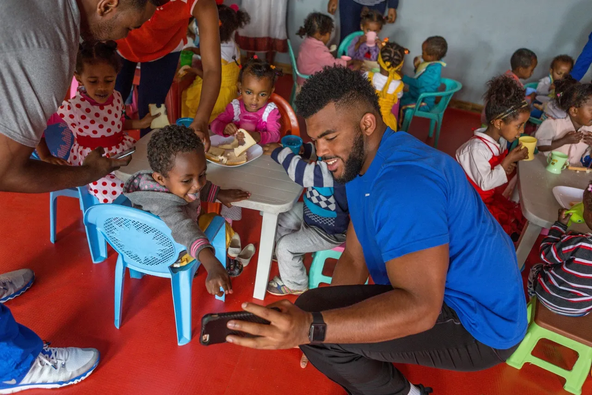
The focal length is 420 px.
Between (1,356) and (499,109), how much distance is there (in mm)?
2975

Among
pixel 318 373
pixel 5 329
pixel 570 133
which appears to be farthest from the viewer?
pixel 570 133

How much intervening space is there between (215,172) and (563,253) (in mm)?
1660

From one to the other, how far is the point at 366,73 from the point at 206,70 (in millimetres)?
1909

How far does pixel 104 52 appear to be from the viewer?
238 cm

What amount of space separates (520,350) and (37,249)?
2.85 m

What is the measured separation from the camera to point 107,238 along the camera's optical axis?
194 cm

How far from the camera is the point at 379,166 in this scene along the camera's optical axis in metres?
1.47

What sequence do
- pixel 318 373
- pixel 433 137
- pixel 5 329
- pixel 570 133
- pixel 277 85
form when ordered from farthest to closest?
pixel 277 85 > pixel 433 137 > pixel 570 133 > pixel 318 373 > pixel 5 329

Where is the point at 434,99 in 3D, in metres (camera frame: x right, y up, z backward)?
(1.45, 1.02, -4.41)

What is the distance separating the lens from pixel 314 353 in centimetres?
164

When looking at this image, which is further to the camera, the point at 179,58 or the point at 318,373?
the point at 179,58

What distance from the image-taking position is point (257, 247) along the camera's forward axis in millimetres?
2898

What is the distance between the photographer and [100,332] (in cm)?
218

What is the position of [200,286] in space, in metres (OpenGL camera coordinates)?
(-0.57, -0.54, -2.53)

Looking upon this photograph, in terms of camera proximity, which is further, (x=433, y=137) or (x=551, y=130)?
(x=433, y=137)

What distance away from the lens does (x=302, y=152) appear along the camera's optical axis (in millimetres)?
2467

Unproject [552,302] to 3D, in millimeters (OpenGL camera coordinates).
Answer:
(1185, -482, -1945)

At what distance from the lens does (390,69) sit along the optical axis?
3855 mm

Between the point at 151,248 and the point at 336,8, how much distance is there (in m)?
4.97

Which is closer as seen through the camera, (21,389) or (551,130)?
(21,389)

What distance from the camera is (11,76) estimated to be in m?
1.18

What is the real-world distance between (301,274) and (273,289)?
0.20 m
